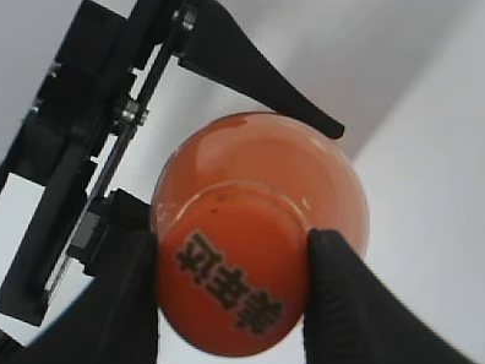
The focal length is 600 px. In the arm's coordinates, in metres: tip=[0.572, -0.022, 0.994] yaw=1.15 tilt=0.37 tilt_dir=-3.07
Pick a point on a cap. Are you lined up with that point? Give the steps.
Cap: pixel (230, 284)
Spot straight below the gripper: (234, 279)
Offset right in the image ≈ 0.001 m
Offset up in the image ≈ 0.003 m
Image right, in the arm's axes = (cos(yaw), sin(yaw)) = (cos(1.15), sin(1.15)) = (0.408, 0.913)
Image up, in the arm's axes = (-sin(yaw), cos(yaw)) = (-0.913, 0.408)
Move = offset right * image right + offset up * image up = 0.001 * (0.408, 0.913) + 0.003 * (-0.913, 0.408) = (-0.002, 0.002) m
New position = tip + move = (0.572, -0.022) + (-0.002, 0.002) = (0.570, -0.020) m
Distance to move = sqrt((-0.002)^2 + 0.002^2) = 0.003 m
Lined up (within 0.02 m)? 0.003 < 0.02, so yes
